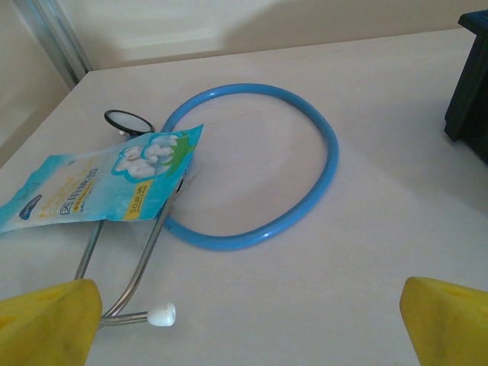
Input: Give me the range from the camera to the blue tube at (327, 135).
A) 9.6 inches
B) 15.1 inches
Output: A
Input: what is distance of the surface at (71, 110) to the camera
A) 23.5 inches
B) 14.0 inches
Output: B
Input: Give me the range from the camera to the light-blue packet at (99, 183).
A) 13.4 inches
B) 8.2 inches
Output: B
